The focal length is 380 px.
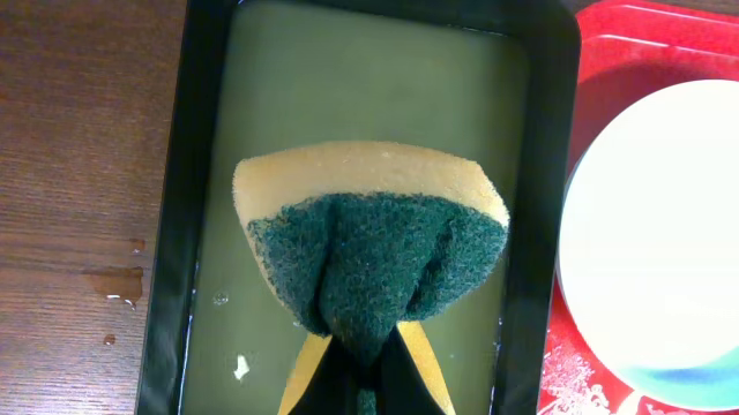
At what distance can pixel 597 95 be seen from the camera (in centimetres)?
22.6

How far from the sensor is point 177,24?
0.210 m

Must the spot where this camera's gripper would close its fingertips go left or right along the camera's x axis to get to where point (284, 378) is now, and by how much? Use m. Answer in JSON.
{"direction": "left", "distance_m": 0.048}

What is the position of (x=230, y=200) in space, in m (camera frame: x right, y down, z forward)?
(-0.078, -0.005, 0.207)

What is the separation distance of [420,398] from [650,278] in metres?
0.238

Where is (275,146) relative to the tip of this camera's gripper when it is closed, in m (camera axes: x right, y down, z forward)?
(-0.053, -0.068, 0.114)

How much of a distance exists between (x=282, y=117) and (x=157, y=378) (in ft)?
0.480

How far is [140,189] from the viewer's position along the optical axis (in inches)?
8.16

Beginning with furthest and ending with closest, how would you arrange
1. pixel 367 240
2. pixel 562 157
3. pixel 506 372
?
pixel 506 372 > pixel 562 157 > pixel 367 240

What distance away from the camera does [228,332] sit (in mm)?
207

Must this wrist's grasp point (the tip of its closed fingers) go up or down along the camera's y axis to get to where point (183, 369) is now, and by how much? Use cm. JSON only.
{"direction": "down", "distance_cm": 5.4}

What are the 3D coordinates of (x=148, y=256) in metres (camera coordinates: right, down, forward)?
(-0.124, 0.027, 0.207)

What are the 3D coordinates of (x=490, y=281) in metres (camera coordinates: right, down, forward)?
(0.069, 0.043, 0.219)

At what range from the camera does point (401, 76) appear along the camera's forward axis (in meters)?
0.215

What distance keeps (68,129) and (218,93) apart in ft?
0.280

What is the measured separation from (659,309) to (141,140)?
1.064 feet

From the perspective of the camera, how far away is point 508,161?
0.724ft

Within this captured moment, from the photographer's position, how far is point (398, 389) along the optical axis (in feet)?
0.202

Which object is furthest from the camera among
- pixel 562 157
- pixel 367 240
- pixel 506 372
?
pixel 506 372

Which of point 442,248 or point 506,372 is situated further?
point 506,372

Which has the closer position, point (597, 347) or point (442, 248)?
point (442, 248)

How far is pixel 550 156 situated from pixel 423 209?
15.7 centimetres

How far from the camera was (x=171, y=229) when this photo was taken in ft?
0.575

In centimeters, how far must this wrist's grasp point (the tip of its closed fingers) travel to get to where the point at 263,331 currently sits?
13.2

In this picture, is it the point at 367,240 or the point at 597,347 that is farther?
the point at 597,347

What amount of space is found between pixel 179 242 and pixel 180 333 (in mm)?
51

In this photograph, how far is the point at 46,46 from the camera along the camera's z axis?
0.204m
